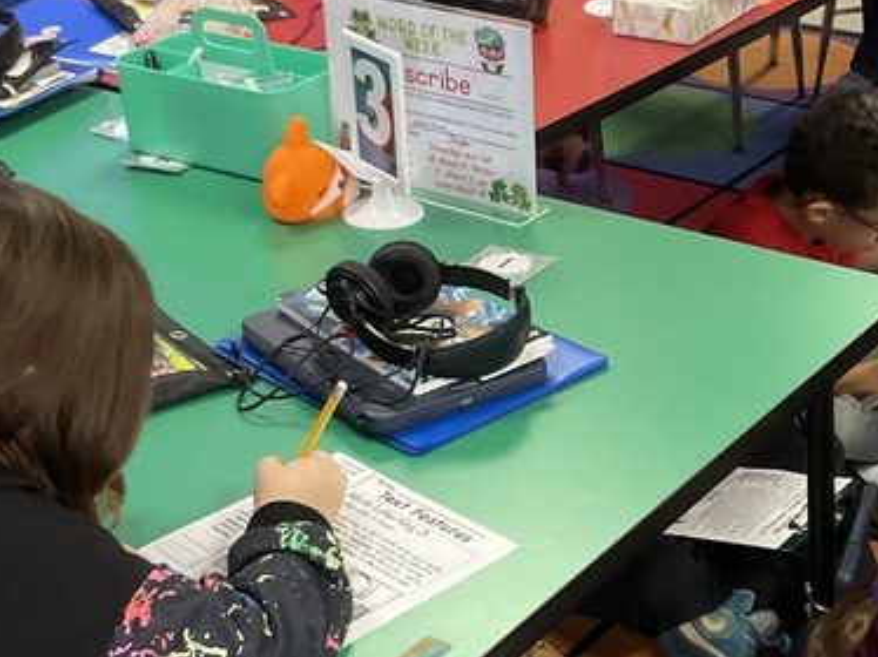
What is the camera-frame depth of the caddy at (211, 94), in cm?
234.9
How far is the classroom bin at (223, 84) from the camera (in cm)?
234.9
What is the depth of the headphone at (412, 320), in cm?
177.7
